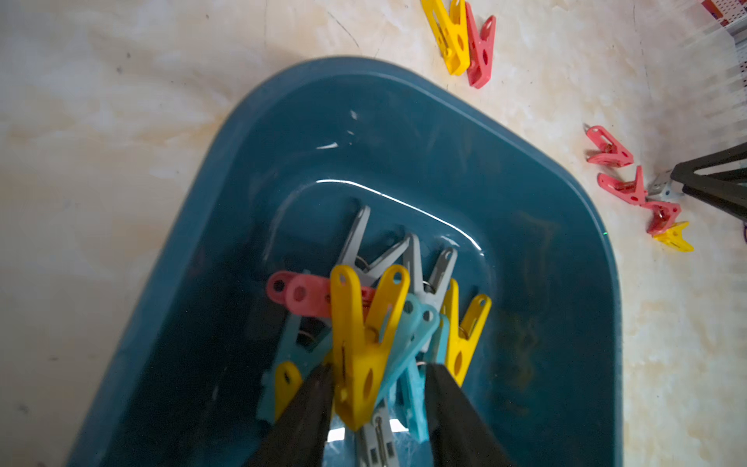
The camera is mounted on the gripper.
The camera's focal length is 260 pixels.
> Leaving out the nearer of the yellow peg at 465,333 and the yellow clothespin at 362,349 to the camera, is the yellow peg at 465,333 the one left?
Yes
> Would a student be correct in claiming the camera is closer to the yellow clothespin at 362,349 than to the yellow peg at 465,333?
Yes
